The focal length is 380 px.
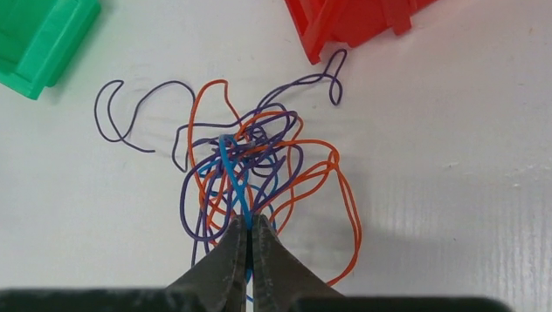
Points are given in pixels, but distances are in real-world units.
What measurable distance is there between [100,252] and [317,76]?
0.23 meters

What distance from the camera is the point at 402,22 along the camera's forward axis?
9.07 inches

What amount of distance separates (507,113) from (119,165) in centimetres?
28.9

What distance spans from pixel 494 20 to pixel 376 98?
7.6cm

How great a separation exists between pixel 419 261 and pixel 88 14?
350mm

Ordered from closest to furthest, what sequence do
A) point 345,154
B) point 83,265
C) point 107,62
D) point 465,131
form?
point 465,131
point 345,154
point 83,265
point 107,62

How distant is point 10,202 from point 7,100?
124 millimetres

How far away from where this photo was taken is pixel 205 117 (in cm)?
29.7

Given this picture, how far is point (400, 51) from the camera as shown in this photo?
0.24 meters

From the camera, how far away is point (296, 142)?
257mm

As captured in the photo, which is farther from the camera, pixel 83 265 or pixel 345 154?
pixel 83 265

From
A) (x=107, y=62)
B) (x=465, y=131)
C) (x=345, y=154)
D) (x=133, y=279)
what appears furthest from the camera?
(x=107, y=62)

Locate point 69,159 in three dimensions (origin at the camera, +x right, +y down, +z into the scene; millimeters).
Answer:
(-202, 4, 357)

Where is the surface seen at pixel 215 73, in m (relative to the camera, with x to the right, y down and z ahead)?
(-0.049, -0.065, 0.301)

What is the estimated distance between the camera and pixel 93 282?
31.3cm

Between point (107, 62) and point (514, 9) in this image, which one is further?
point (107, 62)

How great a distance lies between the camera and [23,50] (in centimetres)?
42.0

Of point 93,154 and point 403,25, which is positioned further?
point 93,154

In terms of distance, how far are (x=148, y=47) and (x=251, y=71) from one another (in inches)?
4.57

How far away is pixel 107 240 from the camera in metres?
0.32

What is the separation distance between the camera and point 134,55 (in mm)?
346

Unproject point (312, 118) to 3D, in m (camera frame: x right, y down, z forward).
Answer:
(0.024, -0.025, 0.259)

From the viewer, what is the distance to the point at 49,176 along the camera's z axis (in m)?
0.37
